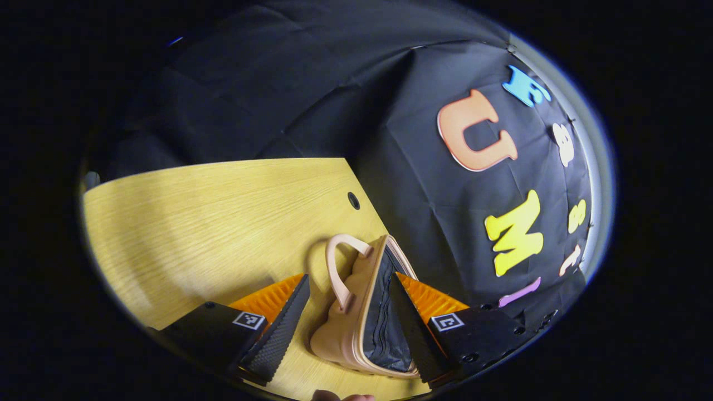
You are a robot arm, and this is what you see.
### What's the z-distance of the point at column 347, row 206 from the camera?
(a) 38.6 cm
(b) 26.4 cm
(a) 38.6 cm

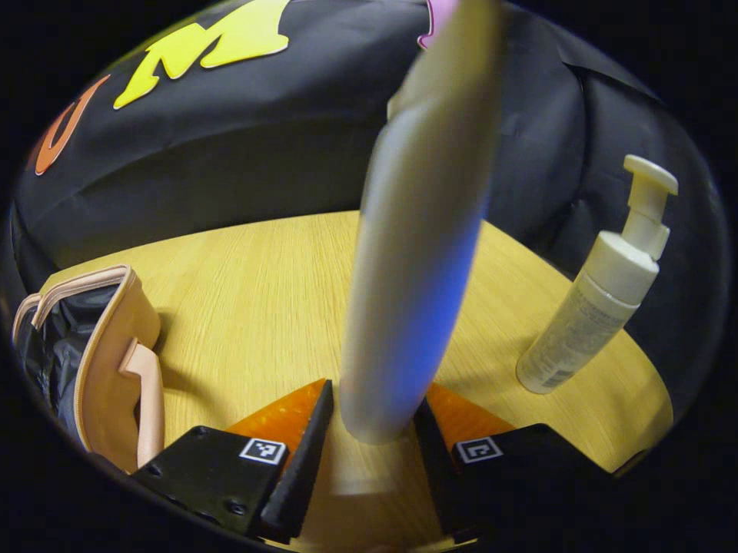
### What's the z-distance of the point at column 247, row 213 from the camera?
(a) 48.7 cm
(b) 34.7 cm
(b) 34.7 cm

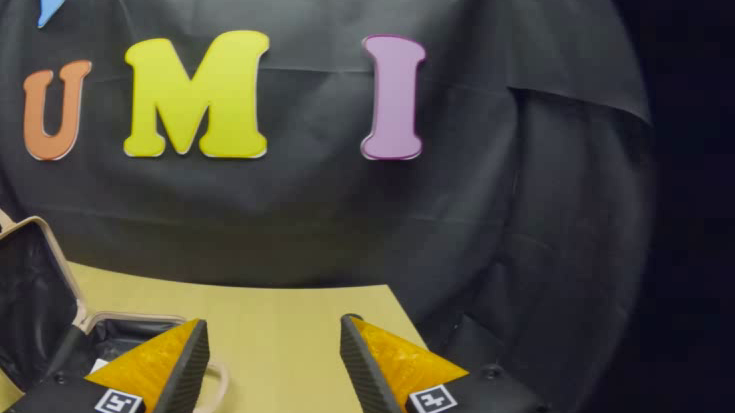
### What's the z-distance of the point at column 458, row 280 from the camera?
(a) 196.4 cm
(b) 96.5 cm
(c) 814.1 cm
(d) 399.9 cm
(b) 96.5 cm

